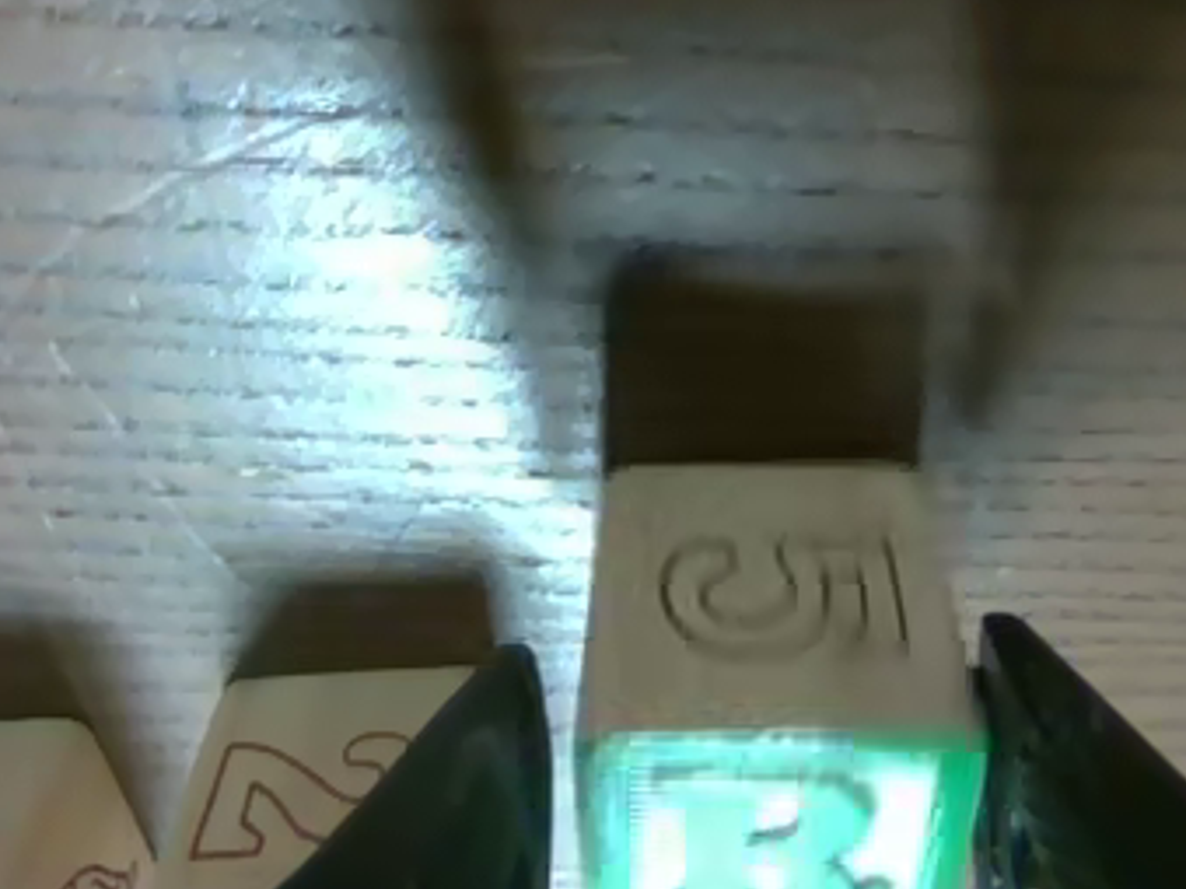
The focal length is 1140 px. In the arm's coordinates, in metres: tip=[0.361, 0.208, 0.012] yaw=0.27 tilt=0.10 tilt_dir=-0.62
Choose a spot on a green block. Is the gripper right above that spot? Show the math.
Green block: at (778, 838)
Where the gripper would land: (727, 729)
Gap right in the image ~ 0.003 m
Gap up in the image ~ 0.003 m
Image right, in the arm's axes = (cos(yaw), sin(yaw)) = (cos(0.27), sin(0.27)) = (0.964, 0.267)
Image up, in the arm's axes = (-sin(yaw), cos(yaw)) = (-0.267, 0.964)
Move = gap right * image right + gap up * image up = 0.003 * (0.964, 0.267) + 0.003 * (-0.267, 0.964) = (0.002, 0.004) m
New position = tip + move = (0.361, 0.208) + (0.002, 0.004) = (0.363, 0.212) m
Length of the move = sqrt(0.002**2 + 0.004**2) = 0.004 m
Lined up (within 0.02 m)? 0.004 < 0.02, so yes
